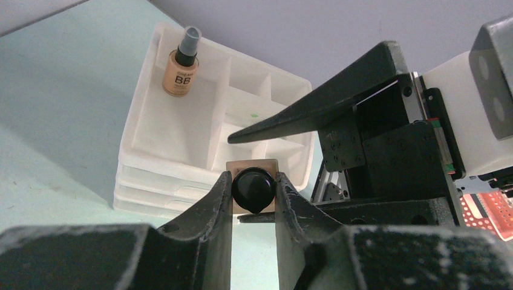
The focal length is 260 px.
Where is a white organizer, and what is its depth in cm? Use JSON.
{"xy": [176, 151], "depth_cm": 31.4}
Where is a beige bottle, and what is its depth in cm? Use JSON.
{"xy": [182, 60], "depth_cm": 30.5}
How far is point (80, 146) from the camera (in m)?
0.455
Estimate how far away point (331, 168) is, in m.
0.207
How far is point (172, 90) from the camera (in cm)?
33.7
